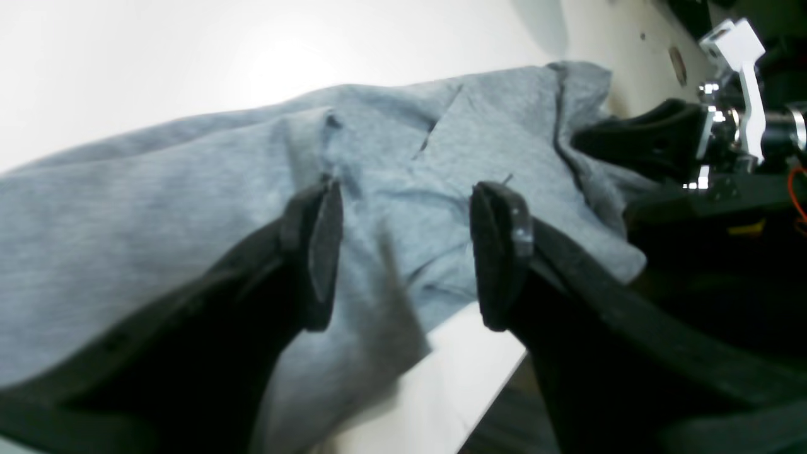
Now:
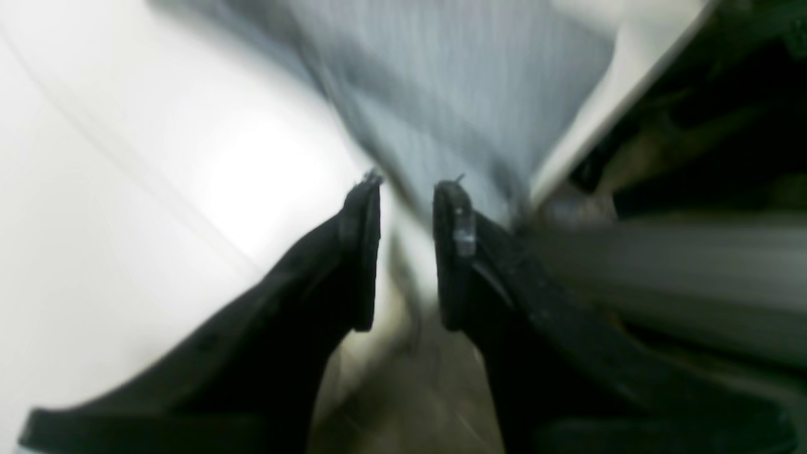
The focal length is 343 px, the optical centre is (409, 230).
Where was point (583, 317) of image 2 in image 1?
on the gripper
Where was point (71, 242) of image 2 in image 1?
out of view
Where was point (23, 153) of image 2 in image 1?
out of view
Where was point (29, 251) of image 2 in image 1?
out of view
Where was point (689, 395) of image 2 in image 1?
on the gripper
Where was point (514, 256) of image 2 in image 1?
on the gripper
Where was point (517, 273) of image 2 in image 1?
on the gripper
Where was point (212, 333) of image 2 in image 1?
on the gripper
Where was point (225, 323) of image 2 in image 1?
on the gripper
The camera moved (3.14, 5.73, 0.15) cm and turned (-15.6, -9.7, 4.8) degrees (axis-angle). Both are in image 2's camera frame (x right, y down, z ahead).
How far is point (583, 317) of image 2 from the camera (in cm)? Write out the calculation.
Match in image 1: it moves with the camera, so can't triangulate
Depth by eye ≈ 6.3 cm
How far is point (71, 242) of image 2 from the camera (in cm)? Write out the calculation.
Match in image 1: out of view, so can't triangulate
Depth by eye ≈ 16.1 cm
